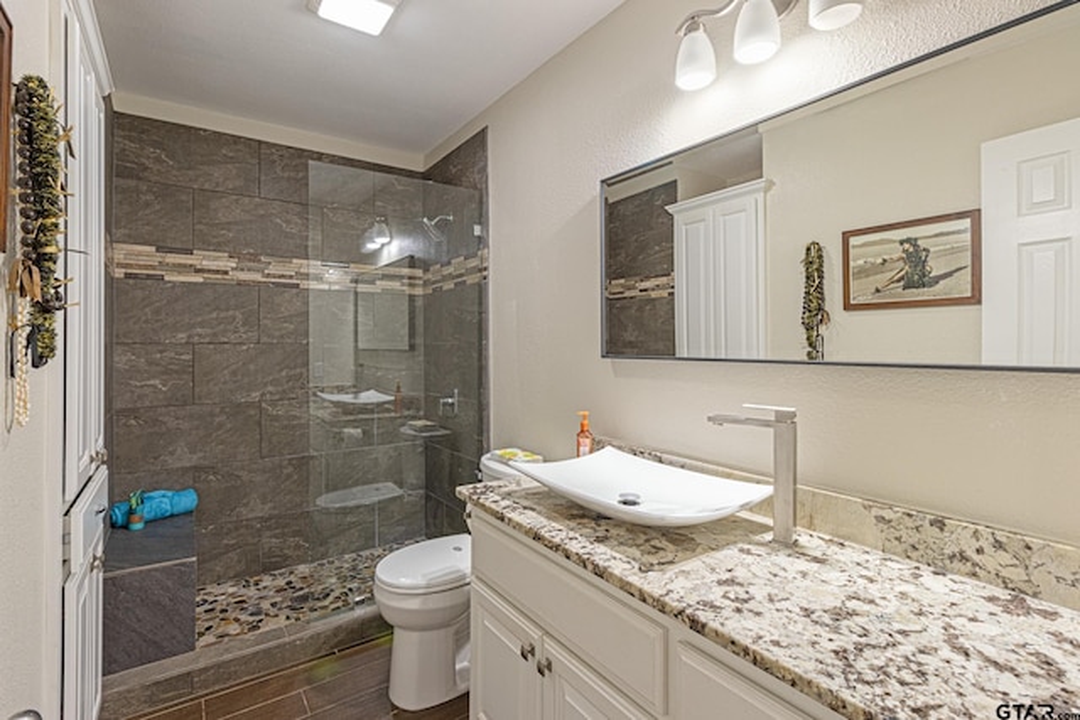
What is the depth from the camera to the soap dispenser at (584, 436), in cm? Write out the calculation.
Edges: (584, 410), (584, 455)
Actual size across the view: about 16.6 cm
Apparent size = 455 - 410 = 45 px
Focal length: about 530 px
Distance = focal length * actual size / apparent size = 530 * 16.6 / 45 = 195.5 cm
